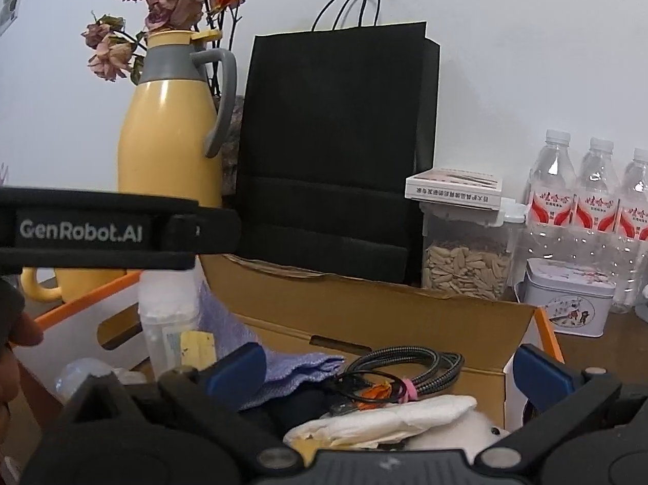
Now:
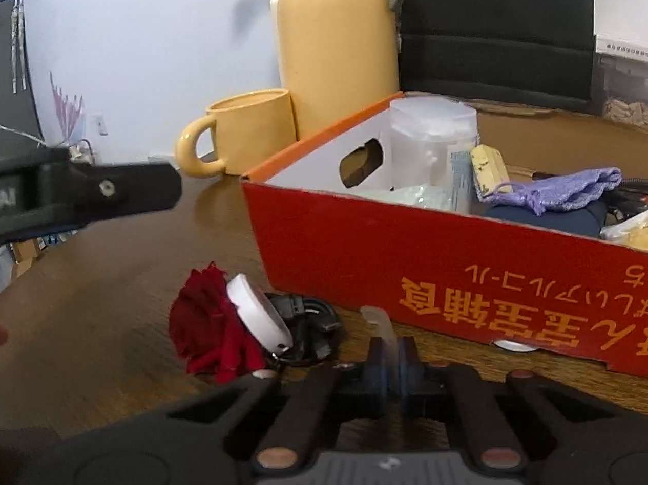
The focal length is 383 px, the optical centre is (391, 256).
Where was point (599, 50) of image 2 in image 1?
[408, 195]
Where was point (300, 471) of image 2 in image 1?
on the gripper
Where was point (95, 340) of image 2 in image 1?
out of view
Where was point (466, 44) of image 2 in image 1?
[291, 188]
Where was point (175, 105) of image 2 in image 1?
hidden
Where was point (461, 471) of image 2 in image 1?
on the gripper
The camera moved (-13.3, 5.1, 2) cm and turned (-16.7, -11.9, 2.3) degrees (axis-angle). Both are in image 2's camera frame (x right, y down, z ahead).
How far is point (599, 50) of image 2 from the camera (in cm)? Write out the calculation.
Same point in image 1: (408, 195)
Lens distortion: too large to triangulate
Depth ~ 32.0 cm
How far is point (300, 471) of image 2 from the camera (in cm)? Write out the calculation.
Same point in image 1: it moves with the camera, so can't triangulate
Depth ~ 5.3 cm
